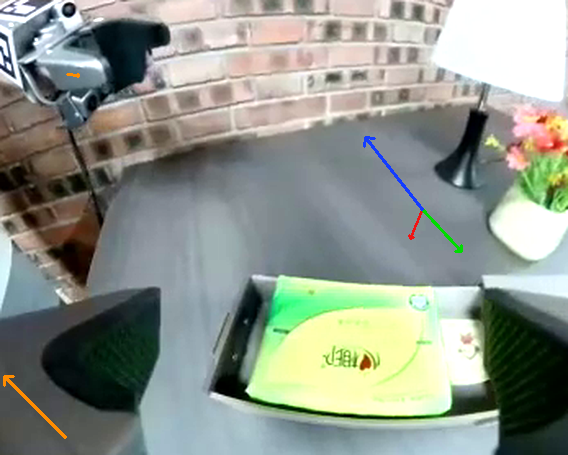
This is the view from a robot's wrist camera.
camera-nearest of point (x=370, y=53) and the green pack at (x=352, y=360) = green pack at (x=352, y=360)
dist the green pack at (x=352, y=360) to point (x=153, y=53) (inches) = 22.0
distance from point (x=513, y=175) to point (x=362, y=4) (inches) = 20.3
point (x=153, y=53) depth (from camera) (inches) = 14.8
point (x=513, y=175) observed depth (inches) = 14.9
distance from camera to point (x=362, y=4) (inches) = 15.8
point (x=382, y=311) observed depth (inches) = 7.1
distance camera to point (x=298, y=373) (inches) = 6.3
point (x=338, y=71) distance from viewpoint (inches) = 20.0
